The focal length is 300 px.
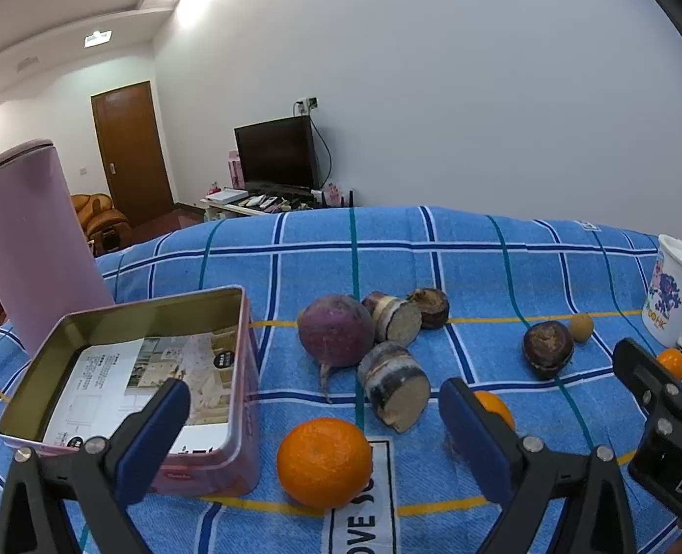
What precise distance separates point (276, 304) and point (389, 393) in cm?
15.4

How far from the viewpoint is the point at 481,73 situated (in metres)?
0.934

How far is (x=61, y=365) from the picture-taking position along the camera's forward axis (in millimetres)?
184

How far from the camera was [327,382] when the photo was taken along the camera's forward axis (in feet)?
0.662

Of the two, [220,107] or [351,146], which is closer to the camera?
[351,146]

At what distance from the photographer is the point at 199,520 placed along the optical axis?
10.7 centimetres

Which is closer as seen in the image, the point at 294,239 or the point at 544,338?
the point at 544,338

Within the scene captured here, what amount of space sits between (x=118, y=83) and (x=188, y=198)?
7.033 feet

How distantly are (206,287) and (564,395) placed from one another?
0.338m

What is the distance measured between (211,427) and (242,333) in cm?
6.7

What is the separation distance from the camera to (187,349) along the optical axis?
0.232 m

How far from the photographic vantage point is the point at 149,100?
3.076 metres

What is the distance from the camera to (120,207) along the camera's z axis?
10.716ft

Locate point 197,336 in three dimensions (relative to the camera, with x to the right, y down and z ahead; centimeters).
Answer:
(-12.9, 5.3, 24.5)

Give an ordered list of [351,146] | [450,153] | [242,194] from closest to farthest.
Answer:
[450,153], [351,146], [242,194]

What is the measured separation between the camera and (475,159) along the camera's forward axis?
3.754 feet

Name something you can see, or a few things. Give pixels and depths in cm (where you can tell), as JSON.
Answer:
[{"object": "smaller orange", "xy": [494, 409]}, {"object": "open tin", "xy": [125, 377], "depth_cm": 19.7}, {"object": "large orange", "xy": [324, 461], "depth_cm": 11.5}]

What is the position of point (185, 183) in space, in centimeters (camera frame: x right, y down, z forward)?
(-197.5, -124.1, 339.3)
